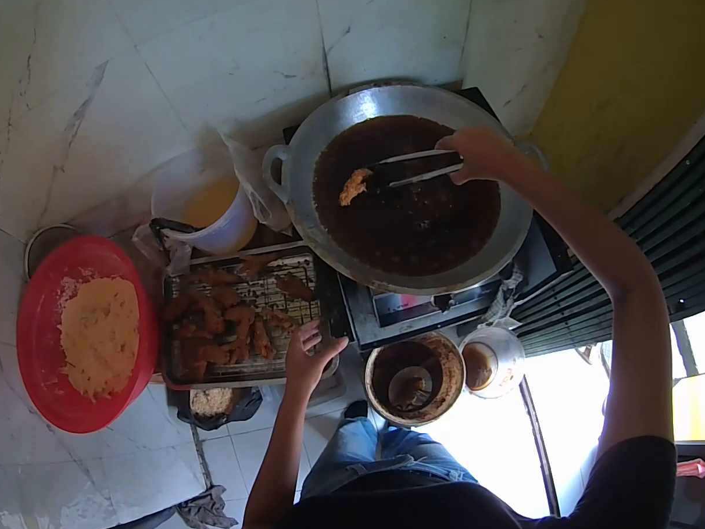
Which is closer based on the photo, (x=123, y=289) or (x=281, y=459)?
(x=281, y=459)

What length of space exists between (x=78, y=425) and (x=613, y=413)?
3.110 ft

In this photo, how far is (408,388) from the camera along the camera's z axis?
4.133ft

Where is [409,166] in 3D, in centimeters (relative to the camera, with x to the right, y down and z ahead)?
(10.5, -17.5, 62.3)

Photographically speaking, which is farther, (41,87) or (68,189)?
(68,189)

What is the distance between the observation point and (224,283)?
719 mm

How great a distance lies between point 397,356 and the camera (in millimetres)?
1338

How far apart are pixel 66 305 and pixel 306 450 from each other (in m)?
0.981

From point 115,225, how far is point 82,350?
349mm

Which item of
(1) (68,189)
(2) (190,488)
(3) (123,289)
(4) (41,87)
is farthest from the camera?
(2) (190,488)

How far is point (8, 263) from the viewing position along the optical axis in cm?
61.0

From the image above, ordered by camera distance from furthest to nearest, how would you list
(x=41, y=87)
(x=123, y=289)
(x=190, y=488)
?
(x=190, y=488)
(x=123, y=289)
(x=41, y=87)

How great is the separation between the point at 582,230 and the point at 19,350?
3.579 ft

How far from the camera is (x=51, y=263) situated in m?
0.627

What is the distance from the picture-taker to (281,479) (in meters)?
0.403

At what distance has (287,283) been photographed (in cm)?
72.7

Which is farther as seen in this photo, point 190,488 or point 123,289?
point 190,488

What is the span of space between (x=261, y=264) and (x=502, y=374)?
1.055 metres

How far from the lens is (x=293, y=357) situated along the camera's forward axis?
508 millimetres

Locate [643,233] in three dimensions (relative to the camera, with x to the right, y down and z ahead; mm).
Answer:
(576, -55, 527)

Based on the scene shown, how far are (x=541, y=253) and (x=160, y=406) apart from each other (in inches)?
53.00

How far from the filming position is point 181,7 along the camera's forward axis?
0.387 m

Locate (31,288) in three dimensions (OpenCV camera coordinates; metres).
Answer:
(-0.791, 0.068, 0.620)
